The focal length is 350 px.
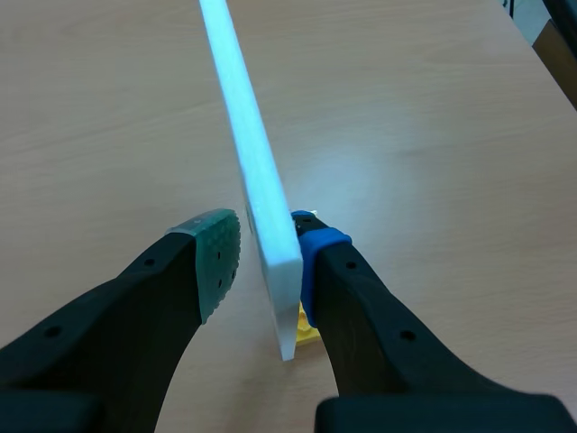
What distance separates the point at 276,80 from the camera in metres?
0.266

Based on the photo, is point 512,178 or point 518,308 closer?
point 518,308

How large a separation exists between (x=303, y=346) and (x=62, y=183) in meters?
0.186

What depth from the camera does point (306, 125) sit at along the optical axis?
0.245 metres

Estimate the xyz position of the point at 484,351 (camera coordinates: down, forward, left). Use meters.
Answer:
(0.069, 0.177, -0.096)

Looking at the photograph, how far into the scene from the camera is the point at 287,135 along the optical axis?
0.241 metres

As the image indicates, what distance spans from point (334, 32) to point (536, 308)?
0.246 m

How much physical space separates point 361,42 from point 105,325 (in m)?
0.283

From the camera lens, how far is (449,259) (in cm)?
19.9

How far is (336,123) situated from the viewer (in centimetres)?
24.5

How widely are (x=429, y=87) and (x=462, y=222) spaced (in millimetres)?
110

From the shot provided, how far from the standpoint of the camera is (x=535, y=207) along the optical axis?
212 mm

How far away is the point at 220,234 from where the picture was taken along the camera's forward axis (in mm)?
114

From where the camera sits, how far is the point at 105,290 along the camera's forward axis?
2.91 inches

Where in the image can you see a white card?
(251, 161)

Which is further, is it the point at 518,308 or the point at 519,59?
the point at 519,59

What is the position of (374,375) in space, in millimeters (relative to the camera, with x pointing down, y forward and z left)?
(30, 66, -15)

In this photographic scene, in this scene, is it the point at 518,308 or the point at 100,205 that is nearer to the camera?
the point at 518,308
